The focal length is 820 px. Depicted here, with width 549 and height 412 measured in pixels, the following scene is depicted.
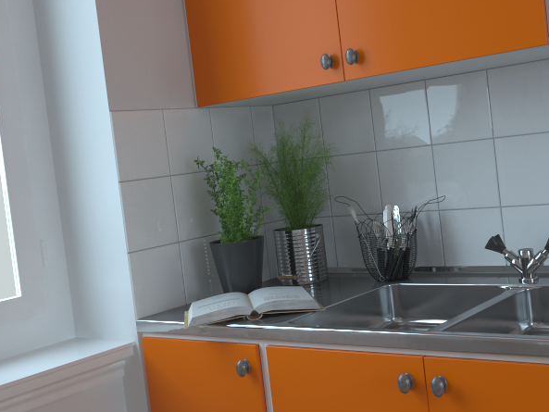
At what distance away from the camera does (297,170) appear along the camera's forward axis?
7.73 ft

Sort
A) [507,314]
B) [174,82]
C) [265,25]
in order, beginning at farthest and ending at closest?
[174,82], [265,25], [507,314]

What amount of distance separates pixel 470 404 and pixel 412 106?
1.01 m

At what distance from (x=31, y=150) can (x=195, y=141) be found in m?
0.46

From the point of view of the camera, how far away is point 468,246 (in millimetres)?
2274

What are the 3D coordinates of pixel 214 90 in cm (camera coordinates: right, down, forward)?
(-17, -33, 232)

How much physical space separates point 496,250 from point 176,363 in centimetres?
86

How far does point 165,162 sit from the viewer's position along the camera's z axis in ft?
7.47

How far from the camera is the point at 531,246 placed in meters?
2.16

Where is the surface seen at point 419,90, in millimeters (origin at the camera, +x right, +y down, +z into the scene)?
(412, -328, 2312)

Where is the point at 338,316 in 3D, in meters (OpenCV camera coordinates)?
(0.16, 0.28, 2.06)

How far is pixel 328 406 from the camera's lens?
1.80 meters

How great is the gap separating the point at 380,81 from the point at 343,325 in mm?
658

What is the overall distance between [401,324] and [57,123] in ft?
3.59

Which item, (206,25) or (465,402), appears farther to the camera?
(206,25)

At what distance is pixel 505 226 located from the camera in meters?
2.20

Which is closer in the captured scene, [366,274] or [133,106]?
[133,106]

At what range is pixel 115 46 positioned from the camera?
2.17 meters

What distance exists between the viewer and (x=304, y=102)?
2572 millimetres

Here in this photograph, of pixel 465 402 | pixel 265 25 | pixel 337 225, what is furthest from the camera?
pixel 337 225

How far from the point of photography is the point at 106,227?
7.22 ft

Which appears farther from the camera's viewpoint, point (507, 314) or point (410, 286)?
point (410, 286)

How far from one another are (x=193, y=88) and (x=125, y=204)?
432 millimetres
